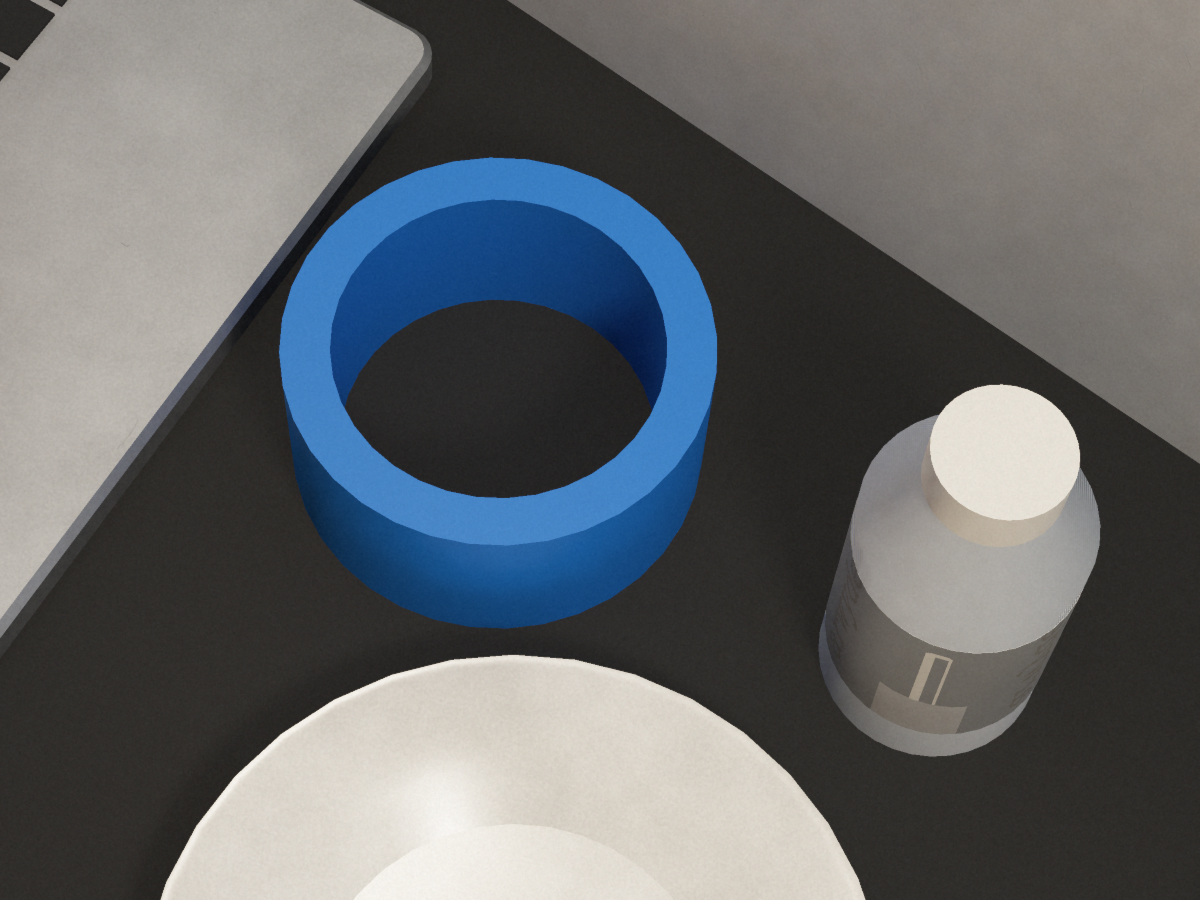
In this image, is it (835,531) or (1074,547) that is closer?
(1074,547)

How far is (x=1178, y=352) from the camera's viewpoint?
65.3 centimetres

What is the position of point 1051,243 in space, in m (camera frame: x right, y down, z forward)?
(0.104, -0.048, 0.653)

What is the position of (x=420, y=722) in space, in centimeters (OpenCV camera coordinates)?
(-4.0, 6.1, 63.1)

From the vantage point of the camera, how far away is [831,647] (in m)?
0.64

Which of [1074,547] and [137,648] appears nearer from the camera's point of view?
[1074,547]

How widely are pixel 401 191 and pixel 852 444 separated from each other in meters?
0.12

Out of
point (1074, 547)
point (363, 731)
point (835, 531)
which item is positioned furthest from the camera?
point (835, 531)

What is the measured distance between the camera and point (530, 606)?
0.65 metres

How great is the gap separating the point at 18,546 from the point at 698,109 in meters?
0.20

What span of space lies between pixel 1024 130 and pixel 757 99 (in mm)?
86

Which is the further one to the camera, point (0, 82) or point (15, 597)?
point (0, 82)

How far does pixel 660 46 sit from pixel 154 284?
13.8cm

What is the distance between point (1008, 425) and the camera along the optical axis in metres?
0.56

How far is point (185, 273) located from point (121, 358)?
2.7 cm

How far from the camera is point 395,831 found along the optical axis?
0.63 meters

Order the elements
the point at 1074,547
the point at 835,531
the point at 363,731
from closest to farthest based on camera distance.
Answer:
the point at 1074,547 → the point at 363,731 → the point at 835,531

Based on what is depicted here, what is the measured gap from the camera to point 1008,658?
59.6cm

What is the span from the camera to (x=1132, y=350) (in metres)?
0.67

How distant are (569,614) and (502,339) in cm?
7.5

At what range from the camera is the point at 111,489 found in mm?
659

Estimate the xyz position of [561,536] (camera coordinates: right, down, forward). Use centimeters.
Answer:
(-0.8, 1.9, 61.6)

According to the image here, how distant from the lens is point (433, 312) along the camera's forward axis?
0.69m
